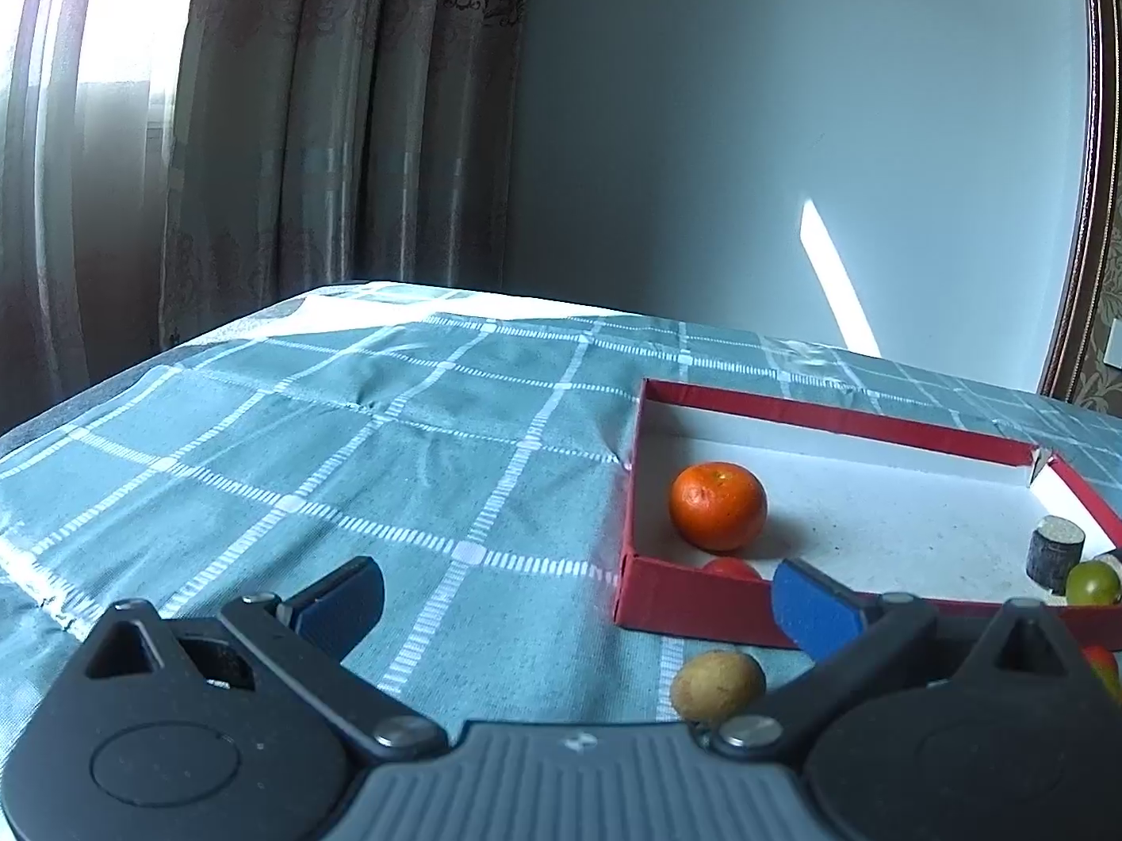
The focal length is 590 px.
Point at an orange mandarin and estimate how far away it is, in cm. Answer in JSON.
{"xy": [718, 506], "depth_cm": 24.7}
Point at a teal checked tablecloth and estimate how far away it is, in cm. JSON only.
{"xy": [359, 472], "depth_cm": 28.7}
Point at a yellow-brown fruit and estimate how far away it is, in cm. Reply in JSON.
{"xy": [716, 684], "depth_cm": 16.1}
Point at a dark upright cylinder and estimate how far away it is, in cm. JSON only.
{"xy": [1054, 552], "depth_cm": 23.3}
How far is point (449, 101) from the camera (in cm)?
106.3
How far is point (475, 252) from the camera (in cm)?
129.1
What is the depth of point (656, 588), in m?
0.20
